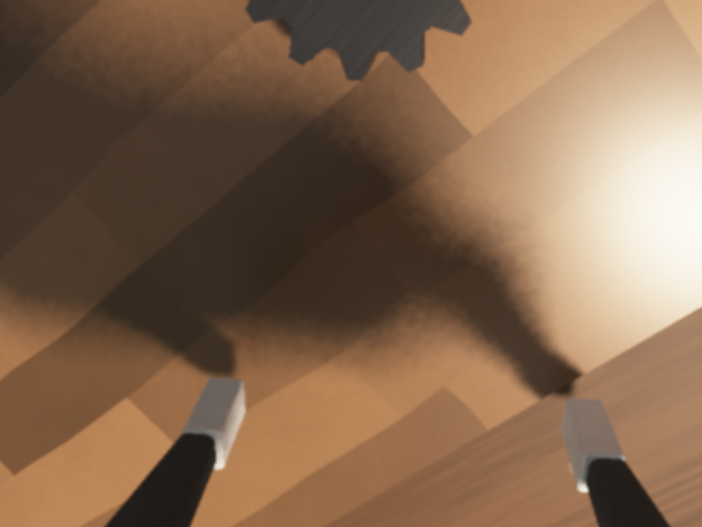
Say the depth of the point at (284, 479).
About 17.0 cm.
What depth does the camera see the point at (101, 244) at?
About 15.0 cm.
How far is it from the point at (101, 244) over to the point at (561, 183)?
About 9.6 cm.
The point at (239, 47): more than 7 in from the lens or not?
No.
